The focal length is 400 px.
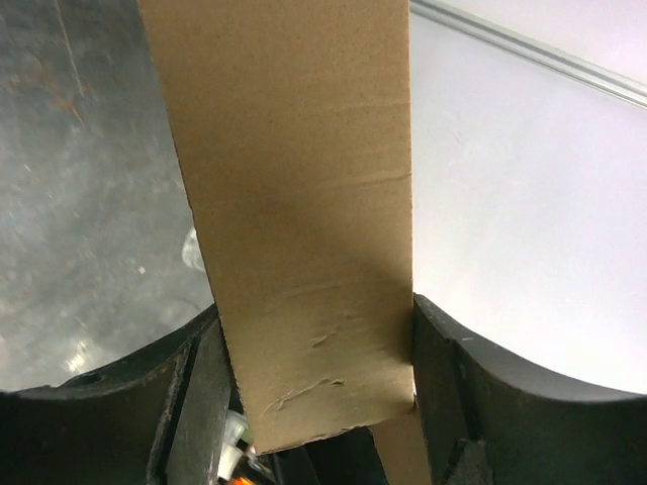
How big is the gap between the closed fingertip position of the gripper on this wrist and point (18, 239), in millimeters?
235

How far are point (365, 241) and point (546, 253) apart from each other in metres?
0.850

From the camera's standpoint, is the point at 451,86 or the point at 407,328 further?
the point at 451,86

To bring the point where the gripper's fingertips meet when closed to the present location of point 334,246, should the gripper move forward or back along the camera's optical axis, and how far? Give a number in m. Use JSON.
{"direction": "back", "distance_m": 0.035}

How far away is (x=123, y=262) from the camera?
1.273 ft

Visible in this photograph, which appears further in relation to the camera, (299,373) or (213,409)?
(299,373)

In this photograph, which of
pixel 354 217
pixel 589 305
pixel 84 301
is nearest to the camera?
pixel 354 217

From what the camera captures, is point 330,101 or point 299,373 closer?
point 330,101

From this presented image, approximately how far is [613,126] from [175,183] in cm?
84.3

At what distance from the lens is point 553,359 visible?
2.806 feet

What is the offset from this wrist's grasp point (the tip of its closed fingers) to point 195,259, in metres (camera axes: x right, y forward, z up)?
(-0.180, 0.388, -0.002)

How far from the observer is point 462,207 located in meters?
0.858

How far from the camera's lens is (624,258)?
81.1cm

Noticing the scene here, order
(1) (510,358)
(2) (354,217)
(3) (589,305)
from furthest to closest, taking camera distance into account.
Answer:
(3) (589,305) → (2) (354,217) → (1) (510,358)

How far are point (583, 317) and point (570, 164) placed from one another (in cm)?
32.7

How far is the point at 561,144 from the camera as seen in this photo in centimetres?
81.3

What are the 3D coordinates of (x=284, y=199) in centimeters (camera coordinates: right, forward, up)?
(-1.2, 10.6, 1.2)

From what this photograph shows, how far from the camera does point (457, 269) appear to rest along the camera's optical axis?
2.857 feet

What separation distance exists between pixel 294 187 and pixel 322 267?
0.083ft

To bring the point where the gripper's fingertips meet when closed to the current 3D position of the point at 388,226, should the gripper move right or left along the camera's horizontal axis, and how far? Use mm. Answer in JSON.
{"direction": "right", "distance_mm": 19}

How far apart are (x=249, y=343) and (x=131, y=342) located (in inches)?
17.04

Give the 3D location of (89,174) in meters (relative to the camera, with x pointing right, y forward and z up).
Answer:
(-0.180, 0.295, 0.052)

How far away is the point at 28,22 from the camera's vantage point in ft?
0.679

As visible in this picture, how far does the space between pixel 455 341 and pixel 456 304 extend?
835 mm

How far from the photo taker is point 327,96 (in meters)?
0.098

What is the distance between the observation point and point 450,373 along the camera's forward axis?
0.084 m

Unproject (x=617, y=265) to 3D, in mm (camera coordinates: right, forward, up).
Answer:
(597, 815, -45)
